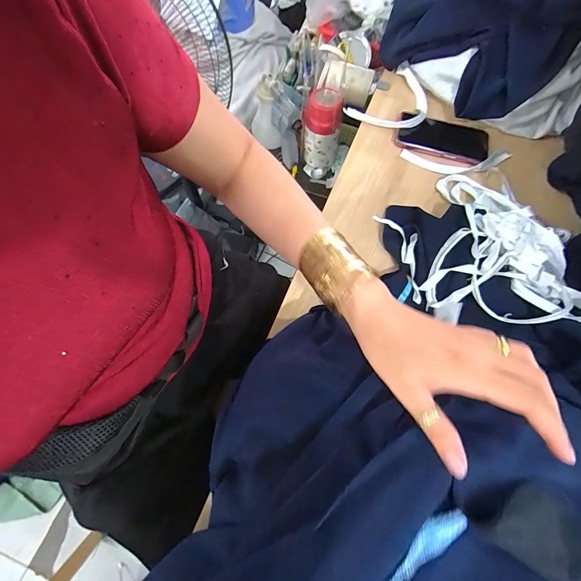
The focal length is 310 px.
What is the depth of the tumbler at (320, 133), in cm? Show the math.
Edge pixels: (323, 87), (318, 180)
True size ≈ 25.9 cm
Apparent size = sqrt((323 - 318)^2 + (180 - 87)^2) = 93 px
Depth = focal length * true size / apparent size = 310 * 25.9 / 93 = 86.3 cm
